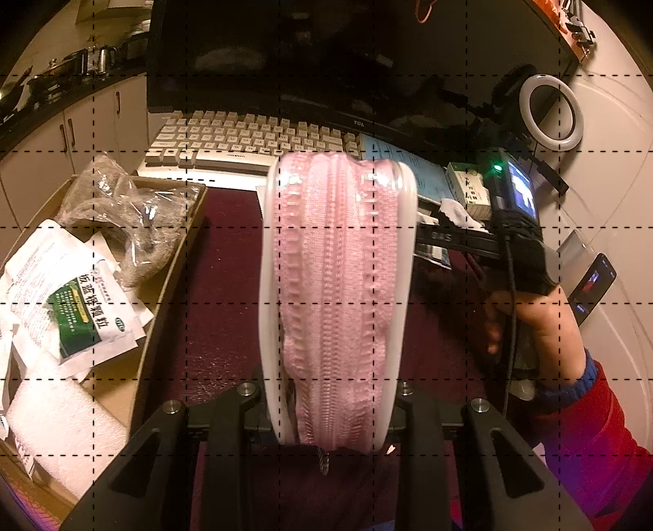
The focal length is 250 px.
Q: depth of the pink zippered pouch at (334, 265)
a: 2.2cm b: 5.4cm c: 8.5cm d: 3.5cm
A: b
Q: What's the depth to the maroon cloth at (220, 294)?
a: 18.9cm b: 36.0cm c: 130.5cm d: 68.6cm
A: a
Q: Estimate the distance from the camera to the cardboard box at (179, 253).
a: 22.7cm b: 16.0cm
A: b
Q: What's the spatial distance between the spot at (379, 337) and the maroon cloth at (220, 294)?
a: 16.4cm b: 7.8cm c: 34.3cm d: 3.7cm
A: a
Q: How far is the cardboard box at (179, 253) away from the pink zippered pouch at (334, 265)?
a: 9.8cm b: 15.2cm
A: b
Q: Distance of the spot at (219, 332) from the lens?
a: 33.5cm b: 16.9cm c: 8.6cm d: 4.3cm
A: b
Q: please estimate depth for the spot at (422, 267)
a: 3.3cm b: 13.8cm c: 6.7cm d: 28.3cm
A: d
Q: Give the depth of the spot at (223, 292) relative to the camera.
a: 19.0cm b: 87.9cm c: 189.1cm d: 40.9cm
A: a
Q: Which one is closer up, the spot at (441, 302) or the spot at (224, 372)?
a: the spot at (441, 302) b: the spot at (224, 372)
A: b
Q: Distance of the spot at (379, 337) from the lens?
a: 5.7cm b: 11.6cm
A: a
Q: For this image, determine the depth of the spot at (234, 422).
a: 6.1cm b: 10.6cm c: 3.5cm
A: a
